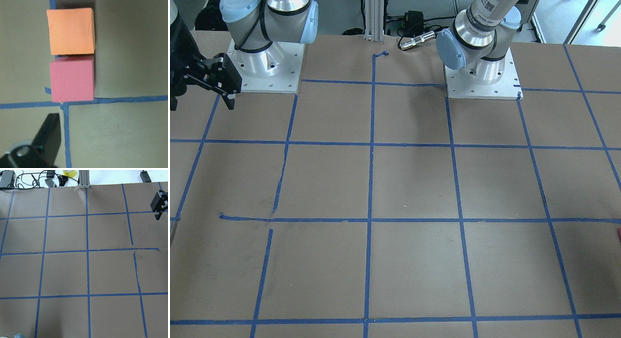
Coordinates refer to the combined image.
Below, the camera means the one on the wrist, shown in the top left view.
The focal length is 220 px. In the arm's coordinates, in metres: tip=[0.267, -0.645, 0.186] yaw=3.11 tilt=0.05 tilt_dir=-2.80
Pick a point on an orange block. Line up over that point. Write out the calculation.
Orange block: at (72, 30)
Going straight down, the gripper lands at: (114, 63)
Error right in the picture ≈ -0.060 m
Error up in the picture ≈ 0.056 m
Picture right, in the arm's axes = (cos(yaw), sin(yaw)) = (cos(3.11), sin(3.11)) = (-1.000, 0.032)
Picture up, in the arm's axes = (-sin(yaw), cos(yaw)) = (-0.032, -1.000)
Move = error right × picture right + error up × picture up = -0.060 × (-1.000, 0.032) + 0.056 × (-0.032, -1.000) = (0.058, -0.058) m
Goal = tip + move = (0.267, -0.645) + (0.058, -0.058) = (0.325, -0.703) m
Length of the move = √(0.058² + (-0.058)²) = 0.082 m
Already lined up (within 0.02 m)? 0.082 ≥ 0.02, so no
